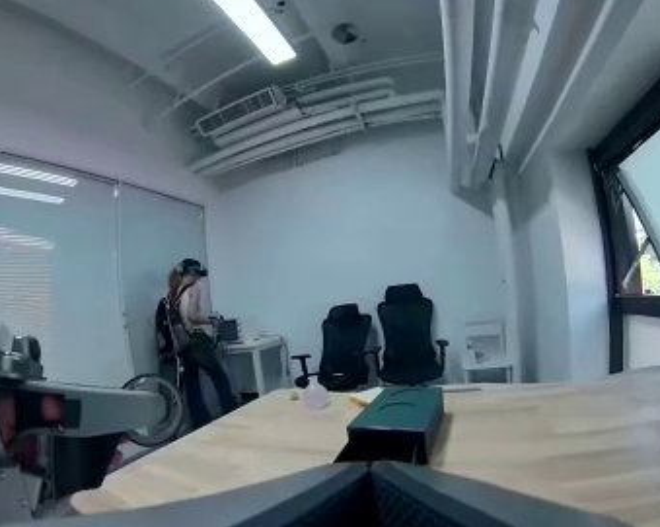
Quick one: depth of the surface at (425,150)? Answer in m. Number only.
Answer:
2.829
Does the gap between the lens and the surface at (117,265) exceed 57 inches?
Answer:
Yes.
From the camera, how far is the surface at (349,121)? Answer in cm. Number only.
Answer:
278.7
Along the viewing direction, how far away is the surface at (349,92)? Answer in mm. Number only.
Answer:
2694
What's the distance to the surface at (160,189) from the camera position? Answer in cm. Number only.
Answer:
295.7
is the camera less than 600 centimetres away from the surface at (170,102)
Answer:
Yes.
